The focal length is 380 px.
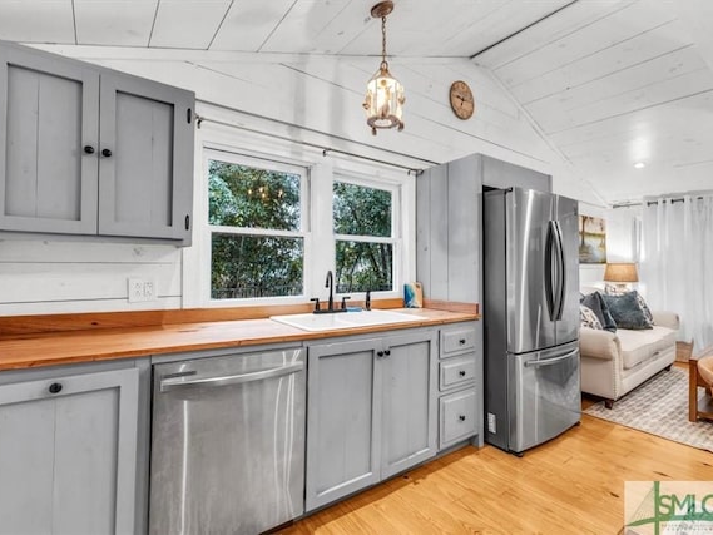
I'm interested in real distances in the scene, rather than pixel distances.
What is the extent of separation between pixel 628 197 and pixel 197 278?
19.9 feet

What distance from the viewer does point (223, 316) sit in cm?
218

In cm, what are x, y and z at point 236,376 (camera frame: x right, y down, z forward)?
(-50, 45, 158)

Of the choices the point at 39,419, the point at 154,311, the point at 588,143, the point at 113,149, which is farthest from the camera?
the point at 588,143

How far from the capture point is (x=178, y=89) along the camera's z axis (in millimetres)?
1790

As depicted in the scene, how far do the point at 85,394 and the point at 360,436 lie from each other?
1263 millimetres

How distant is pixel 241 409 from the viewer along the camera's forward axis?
5.28 feet

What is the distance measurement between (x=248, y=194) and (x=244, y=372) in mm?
1249

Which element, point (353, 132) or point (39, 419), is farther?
point (353, 132)

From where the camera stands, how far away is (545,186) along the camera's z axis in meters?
3.31

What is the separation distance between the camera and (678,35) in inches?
116

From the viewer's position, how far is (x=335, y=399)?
1.90 m

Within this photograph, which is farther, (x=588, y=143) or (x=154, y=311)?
(x=588, y=143)

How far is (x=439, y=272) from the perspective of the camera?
9.72 ft

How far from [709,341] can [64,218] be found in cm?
691

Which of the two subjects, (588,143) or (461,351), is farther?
(588,143)

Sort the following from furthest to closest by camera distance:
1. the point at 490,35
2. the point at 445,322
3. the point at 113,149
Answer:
the point at 490,35 > the point at 445,322 > the point at 113,149

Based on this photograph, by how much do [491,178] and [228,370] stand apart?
218cm

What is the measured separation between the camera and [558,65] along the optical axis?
346cm

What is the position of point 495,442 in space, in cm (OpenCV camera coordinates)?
(96, 121, 264)

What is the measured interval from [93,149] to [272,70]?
1.25 metres

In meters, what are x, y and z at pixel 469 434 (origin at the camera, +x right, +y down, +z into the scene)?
(0.76, 1.13, 2.59)

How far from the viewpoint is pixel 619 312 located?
14.5 ft
